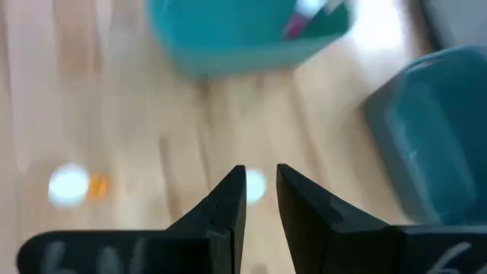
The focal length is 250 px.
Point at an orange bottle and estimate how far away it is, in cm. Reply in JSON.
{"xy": [72, 186], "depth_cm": 18.6}
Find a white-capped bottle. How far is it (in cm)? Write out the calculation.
Position in the image: (256, 186)
Opposite edges: (256, 169), (257, 201)
Size in the image = sqrt((257 - 256)^2 + (201 - 169)^2) = 32 px
Physical size ≈ 3.4 cm
Distance from the camera = focal length * physical size / size in the image = 250 * 3.4 / 32 = 26.6 cm
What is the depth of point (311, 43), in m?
0.231
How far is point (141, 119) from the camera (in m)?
0.260
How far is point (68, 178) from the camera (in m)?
0.186
